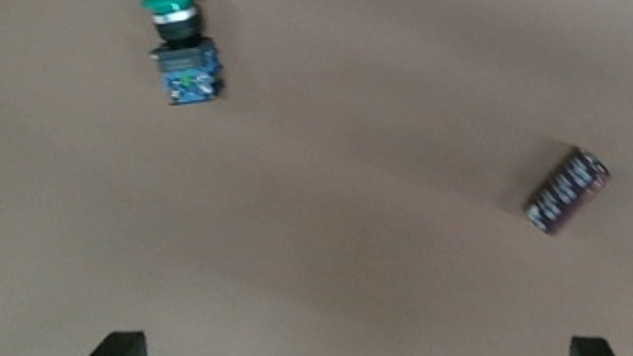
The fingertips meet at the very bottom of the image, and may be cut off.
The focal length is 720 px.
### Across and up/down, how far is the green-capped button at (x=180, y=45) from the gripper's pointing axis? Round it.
Move 0.15 meters left and 0.05 meters up.

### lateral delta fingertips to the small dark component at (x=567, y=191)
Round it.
Looks like 0.12 meters right.

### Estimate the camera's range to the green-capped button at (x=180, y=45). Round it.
Approximately 0.50 meters.

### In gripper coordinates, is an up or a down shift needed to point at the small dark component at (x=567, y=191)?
Move down.

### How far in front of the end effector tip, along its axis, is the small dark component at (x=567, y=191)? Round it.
Approximately 0.34 meters.

